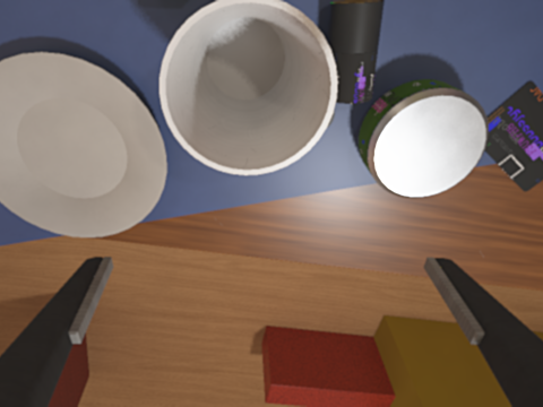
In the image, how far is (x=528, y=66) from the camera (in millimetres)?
292

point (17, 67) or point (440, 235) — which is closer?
point (17, 67)

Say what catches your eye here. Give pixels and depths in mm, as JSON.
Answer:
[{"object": "plate", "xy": [63, 145], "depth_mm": 289}, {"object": "battery", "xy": [354, 46], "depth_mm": 243}, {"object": "can", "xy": [422, 138], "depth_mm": 276}, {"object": "card", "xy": [529, 137], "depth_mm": 320}, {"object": "cup", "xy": [248, 85], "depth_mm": 277}]

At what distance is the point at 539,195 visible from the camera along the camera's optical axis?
1.157 feet

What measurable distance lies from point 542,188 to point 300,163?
214mm

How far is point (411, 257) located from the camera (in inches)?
14.95

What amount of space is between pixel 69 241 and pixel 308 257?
128.7 cm

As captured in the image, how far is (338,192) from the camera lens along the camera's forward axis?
337mm

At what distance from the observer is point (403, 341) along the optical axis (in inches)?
61.66

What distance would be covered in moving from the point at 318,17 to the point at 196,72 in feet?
0.31

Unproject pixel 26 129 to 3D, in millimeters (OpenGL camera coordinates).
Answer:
(-191, 58, -280)

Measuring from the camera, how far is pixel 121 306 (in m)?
1.56

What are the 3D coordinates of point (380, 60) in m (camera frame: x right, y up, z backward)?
(0.078, 0.103, -0.280)

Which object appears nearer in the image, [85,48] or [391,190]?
[85,48]

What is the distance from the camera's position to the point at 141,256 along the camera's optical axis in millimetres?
1434

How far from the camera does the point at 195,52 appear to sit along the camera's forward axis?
0.740 ft

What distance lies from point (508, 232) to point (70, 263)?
1.48 meters
